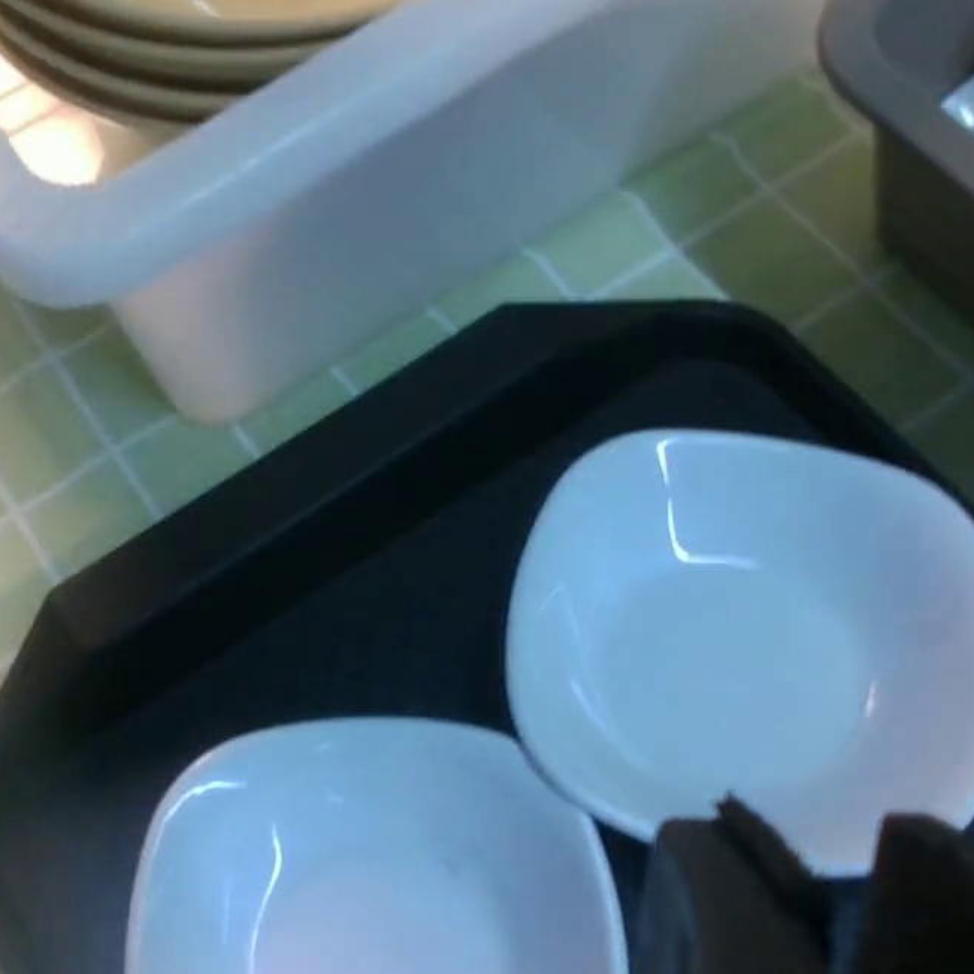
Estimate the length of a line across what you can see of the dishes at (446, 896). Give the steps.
Actual size ≈ 12.7 cm
Opposite edges: (132, 896), (616, 896)
Size in pixels = 616 - 132 = 484 px
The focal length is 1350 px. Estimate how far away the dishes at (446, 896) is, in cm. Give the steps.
Distance from the camera = focal length · actual size / size in pixels = 1350 · 12.7 / 484 = 35.4 cm
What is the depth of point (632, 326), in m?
0.420
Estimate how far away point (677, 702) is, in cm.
38.5
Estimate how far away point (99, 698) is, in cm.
40.2
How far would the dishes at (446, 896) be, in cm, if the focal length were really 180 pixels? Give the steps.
Distance from the camera = focal length · actual size / size in pixels = 180 · 12.7 / 484 = 4.7 cm
